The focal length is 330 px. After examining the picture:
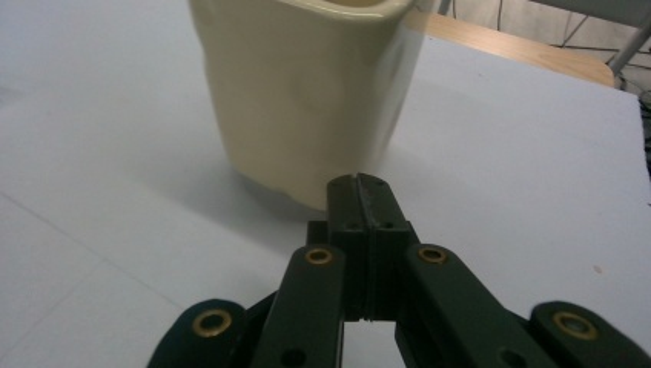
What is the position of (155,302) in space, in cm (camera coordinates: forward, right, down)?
(14.6, -7.4, 5.3)

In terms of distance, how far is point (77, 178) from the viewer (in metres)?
0.184

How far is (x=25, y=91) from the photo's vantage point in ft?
0.740

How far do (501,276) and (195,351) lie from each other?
15.8 centimetres

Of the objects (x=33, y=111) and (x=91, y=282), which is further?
(x=33, y=111)

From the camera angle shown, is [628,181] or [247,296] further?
[628,181]

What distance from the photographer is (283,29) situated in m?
0.103

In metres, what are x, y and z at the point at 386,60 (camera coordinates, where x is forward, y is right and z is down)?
(0.112, 0.021, -0.041)

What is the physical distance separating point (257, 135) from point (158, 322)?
0.090 metres

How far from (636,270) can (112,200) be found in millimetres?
277

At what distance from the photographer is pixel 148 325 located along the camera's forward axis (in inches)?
5.49

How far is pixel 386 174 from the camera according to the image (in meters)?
0.201

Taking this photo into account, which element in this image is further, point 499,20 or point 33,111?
point 499,20

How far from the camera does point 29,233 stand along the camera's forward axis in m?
0.162

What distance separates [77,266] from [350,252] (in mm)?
144

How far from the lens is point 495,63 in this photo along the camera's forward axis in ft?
0.945

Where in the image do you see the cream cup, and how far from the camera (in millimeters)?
(307, 92), 119 millimeters

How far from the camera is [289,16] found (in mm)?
99
